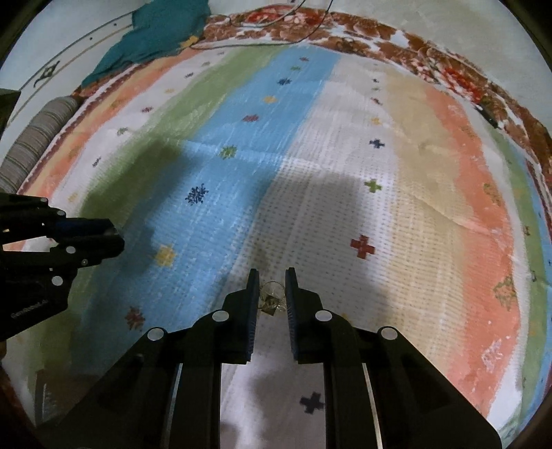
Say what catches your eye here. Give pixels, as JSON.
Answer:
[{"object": "gold ornate ring", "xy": [271, 298]}]

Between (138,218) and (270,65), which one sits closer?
(138,218)

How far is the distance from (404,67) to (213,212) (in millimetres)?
558

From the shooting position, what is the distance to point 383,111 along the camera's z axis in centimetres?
23.2

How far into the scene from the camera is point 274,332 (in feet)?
0.403

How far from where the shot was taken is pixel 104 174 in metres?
0.192

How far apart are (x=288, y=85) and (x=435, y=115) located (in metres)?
0.249

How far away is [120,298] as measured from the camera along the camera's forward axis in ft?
0.435

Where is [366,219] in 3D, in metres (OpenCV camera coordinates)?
(0.072, -0.005, 0.157)

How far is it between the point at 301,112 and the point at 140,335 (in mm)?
276

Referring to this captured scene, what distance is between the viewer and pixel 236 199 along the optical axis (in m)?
0.170

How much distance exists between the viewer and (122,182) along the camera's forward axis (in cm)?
18.6

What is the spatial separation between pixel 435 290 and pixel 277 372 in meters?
0.132

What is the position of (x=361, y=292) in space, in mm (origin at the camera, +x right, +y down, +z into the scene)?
(59, 45, 132)

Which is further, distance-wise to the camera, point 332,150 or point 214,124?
point 214,124

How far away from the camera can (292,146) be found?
19.6 cm

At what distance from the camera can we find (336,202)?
0.164 m

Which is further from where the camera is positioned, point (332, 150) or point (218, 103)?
point (218, 103)
